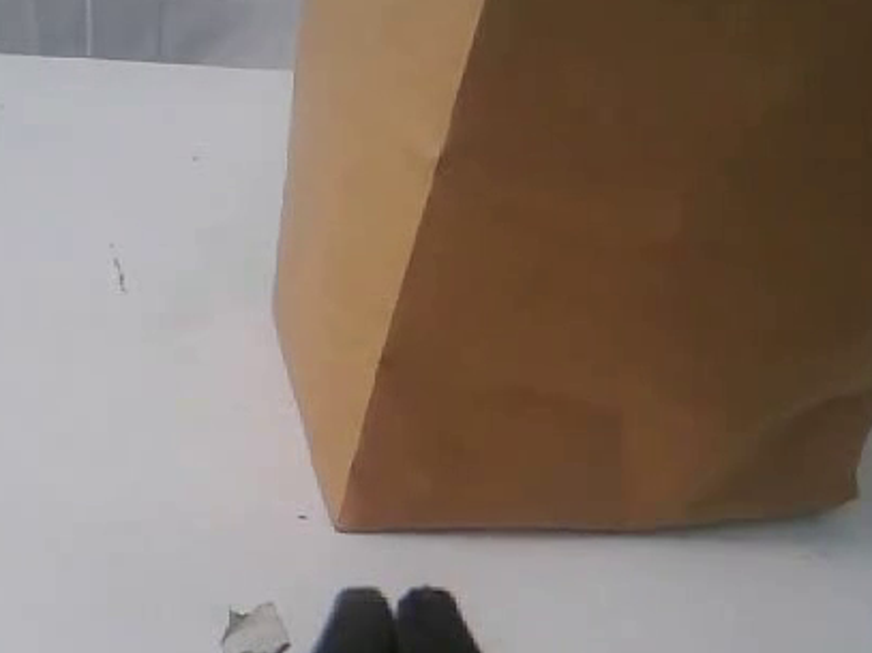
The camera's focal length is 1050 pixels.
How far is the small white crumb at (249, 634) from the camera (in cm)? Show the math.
True size ≈ 1.9 cm
Edges: (221, 641), (284, 626)
Size in the image = sqrt((284 - 221)^2 + (641 - 626)^2) = 65 px
Depth = focal length * true size / size in the image = 1050 * 1.9 / 65 = 30.7 cm
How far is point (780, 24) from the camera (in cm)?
23.2
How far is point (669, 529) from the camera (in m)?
0.39
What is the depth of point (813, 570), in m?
0.39
